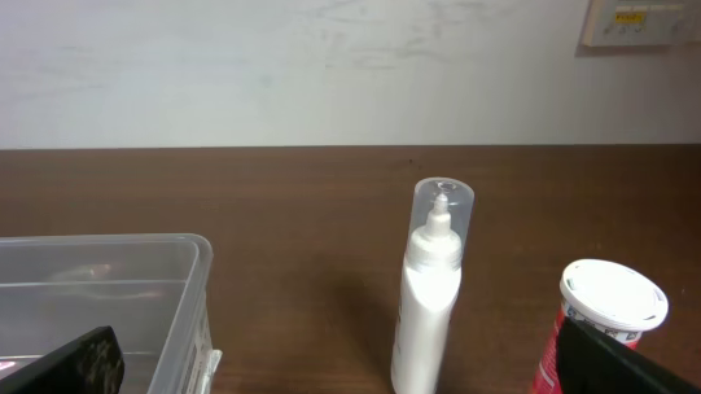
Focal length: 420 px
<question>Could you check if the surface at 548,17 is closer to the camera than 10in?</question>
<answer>no</answer>
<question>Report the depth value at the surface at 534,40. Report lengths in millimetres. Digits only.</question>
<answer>557</answer>
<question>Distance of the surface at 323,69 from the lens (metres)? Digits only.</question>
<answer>0.567</answer>
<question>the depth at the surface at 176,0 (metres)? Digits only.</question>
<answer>0.513</answer>
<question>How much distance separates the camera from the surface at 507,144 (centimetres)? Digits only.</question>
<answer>62.9</answer>
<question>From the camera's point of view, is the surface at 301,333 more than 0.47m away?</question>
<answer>no</answer>
